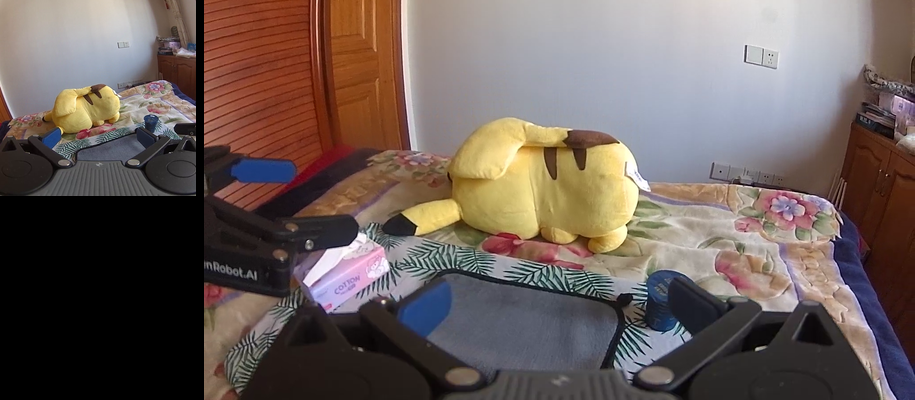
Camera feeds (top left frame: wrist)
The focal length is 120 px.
The real width of the big yellow plush toy near 86,108 is roughly 9 inches.
Checking the big yellow plush toy near 86,108 against the dark blue cup near 151,123, the farther from the camera turns out to be the big yellow plush toy.
The image puts the grey towel near 111,148 at a depth of 17 inches.
The real-world distance between the grey towel near 111,148 and the dark blue cup near 151,123 is approximately 8 inches.
